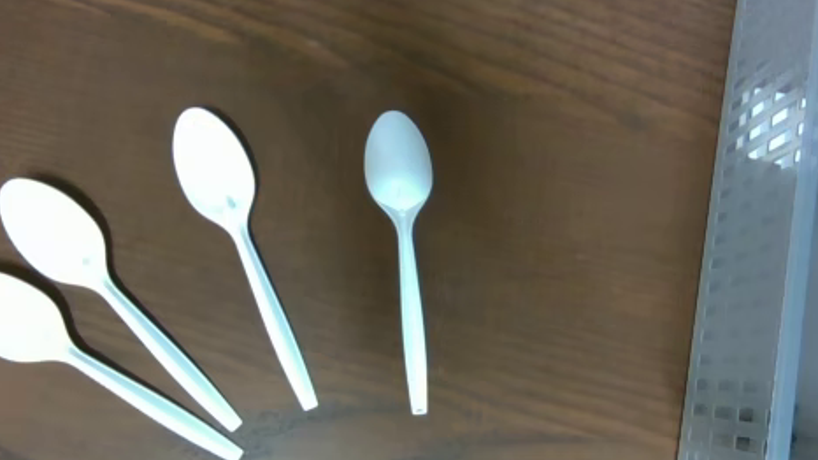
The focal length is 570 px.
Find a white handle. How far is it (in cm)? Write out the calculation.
Position in the image: (164, 348)
Edge pixels: (102, 288), (240, 426)
Size in the image = sqrt((240 - 102)^2 + (426 - 288)^2) = 195 px
Real size ≈ 10.1 cm
Depth = focal length * real size / size in the image = 570 * 10.1 / 195 = 29.5 cm
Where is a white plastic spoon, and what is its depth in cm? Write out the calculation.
Position in the image: (53, 230)
Edge pixels: (5, 184), (241, 420)
Size in the image = sqrt((241 - 5)^2 + (420 - 184)^2) = 334 px
Real size ≈ 17.2 cm
Depth = focal length * real size / size in the image = 570 * 17.2 / 334 = 29.4 cm
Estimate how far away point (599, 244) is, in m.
0.325
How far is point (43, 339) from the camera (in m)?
0.288
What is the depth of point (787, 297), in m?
0.241
